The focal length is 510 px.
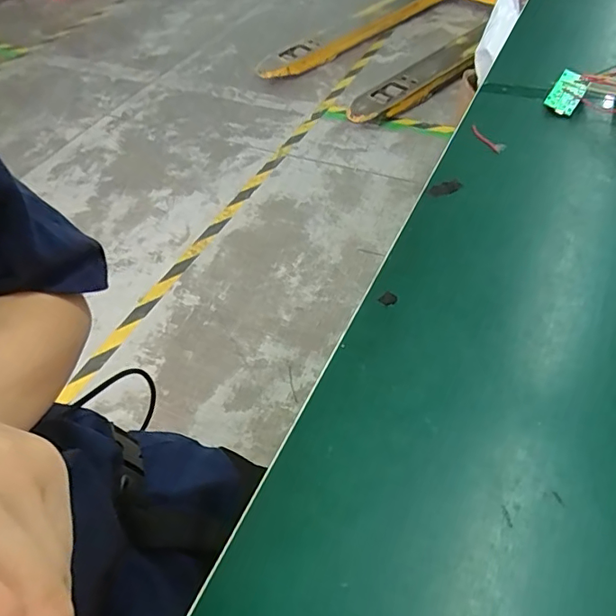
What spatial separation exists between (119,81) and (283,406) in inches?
80.90

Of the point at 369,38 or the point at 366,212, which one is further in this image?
the point at 369,38

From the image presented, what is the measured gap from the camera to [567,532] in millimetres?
218

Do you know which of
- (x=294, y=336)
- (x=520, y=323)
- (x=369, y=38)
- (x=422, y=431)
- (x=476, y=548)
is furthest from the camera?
(x=369, y=38)

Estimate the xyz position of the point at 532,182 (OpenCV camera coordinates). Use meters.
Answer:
(0.175, -0.098, 0.388)

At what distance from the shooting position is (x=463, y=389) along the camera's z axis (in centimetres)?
27.5

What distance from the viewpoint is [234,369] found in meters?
1.236

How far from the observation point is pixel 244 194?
5.806 feet

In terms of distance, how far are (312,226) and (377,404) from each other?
4.398ft

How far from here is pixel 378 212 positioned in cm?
156.8

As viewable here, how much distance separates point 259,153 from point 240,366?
98.8 centimetres

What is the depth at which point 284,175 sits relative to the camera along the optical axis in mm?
1807

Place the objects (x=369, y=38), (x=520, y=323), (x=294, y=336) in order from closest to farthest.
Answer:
(x=520, y=323) → (x=294, y=336) → (x=369, y=38)

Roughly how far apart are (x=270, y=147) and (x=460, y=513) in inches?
73.93

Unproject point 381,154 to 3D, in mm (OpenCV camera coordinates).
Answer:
(267, -551, 1837)

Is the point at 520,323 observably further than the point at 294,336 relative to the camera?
No

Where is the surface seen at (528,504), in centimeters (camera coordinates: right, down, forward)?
(10.3, 9.2, 22.7)

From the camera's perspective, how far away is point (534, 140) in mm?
422

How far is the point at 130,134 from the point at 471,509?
2.185m

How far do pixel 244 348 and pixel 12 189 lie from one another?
1022mm

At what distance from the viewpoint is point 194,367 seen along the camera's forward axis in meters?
1.259

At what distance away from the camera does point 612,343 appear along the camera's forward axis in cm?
28.2
